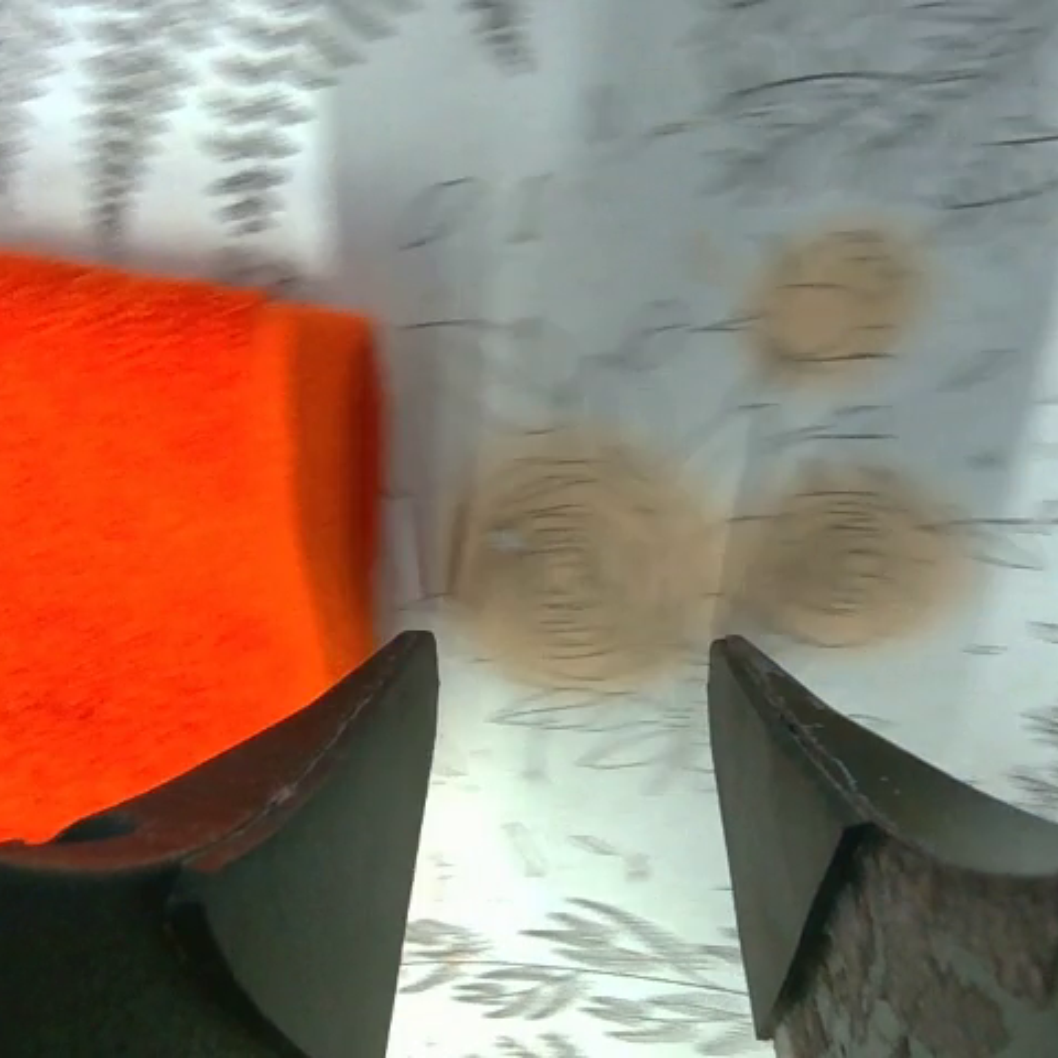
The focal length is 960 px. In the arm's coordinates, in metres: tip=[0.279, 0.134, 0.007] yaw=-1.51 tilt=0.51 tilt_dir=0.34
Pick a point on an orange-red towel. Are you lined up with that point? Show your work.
Orange-red towel: at (5, 468)
Where the gripper would land: (576, 631)
Error right in the image ≈ -0.093 m
Error up in the image ≈ 0.025 m
Image right, in the arm's axes = (cos(yaw), sin(yaw)) = (cos(-1.51), sin(-1.51)) = (0.061, -0.998)
Image up, in the arm's axes = (-sin(yaw), cos(yaw)) = (0.998, 0.061)
Move = error right * image right + error up * image up = -0.093 * (0.061, -0.998) + 0.025 * (0.998, 0.061) = (0.019, 0.094) m
Goal = tip + move = (0.279, 0.134) + (0.019, 0.094) = (0.298, 0.228) m
Distance to move = sqrt(0.019^2 + 0.094^2) = 0.096 m
Lined up (within 0.02 m)? 0.096 >= 0.02, so no
